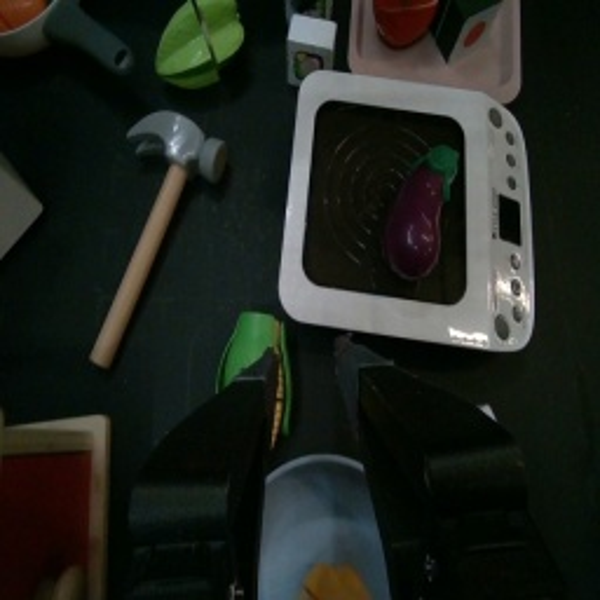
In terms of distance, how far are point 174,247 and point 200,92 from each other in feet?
0.365

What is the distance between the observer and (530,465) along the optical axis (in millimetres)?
258

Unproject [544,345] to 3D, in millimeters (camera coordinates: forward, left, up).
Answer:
(275, -184, -24)

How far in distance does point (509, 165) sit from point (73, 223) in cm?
34.8

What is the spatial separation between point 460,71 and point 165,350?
1.020 ft

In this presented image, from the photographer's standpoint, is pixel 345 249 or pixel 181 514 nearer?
pixel 181 514

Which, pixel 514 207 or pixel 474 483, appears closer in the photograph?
pixel 474 483

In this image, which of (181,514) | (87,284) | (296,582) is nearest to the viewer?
(181,514)

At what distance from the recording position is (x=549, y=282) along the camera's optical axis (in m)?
0.286

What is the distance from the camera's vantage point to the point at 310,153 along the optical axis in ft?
0.891

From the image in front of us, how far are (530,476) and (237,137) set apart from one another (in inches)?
11.74

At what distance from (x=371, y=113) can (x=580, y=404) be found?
22.4 centimetres

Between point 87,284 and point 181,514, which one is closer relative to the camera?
point 181,514

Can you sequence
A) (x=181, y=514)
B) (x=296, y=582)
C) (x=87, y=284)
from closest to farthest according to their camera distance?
(x=181, y=514) → (x=296, y=582) → (x=87, y=284)

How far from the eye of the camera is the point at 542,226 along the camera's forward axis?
296mm

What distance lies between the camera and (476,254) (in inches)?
10.00

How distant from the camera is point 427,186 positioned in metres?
0.228

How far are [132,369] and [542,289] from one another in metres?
0.317

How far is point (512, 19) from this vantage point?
0.334m

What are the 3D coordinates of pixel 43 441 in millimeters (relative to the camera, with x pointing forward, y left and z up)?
(198, 140, -56)

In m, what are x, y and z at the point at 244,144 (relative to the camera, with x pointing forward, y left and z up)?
(0.311, 0.048, 0.102)

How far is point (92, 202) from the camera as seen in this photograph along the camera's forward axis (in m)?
0.299

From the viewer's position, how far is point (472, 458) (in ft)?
0.238
